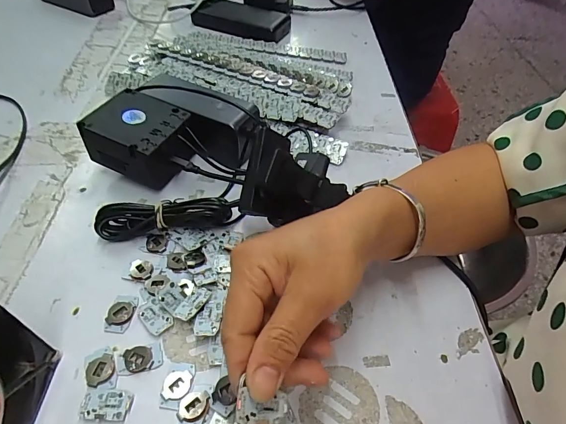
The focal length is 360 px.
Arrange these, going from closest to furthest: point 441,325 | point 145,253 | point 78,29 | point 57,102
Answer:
point 441,325 < point 145,253 < point 57,102 < point 78,29

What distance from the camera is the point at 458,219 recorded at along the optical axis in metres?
0.283

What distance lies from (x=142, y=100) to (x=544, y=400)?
15.88 inches

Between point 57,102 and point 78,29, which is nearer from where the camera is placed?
point 57,102

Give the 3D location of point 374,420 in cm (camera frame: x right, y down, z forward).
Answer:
(6.2, 14.1, 23.3)

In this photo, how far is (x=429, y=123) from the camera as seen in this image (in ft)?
3.173

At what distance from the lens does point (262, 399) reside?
0.569 feet

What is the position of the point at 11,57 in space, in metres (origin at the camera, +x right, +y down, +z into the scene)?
(-0.411, -0.234, 0.587)

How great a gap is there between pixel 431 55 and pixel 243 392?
0.859 metres

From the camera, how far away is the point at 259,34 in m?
0.595

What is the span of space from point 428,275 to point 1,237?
0.377m

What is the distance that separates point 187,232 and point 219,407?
152mm

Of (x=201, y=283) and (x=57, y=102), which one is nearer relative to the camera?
(x=201, y=283)

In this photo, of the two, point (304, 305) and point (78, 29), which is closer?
point (304, 305)

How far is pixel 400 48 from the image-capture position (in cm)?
75.7

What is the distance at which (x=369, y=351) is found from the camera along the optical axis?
0.868ft

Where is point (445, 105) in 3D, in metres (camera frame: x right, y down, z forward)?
(0.441, -0.288, 0.958)

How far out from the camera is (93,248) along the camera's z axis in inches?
12.76

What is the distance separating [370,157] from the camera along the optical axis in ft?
1.367

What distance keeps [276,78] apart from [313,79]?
5.7 cm

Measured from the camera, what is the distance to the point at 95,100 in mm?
480

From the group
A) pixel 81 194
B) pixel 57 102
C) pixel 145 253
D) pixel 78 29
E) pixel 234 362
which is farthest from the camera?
pixel 78 29

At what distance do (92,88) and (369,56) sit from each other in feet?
1.343
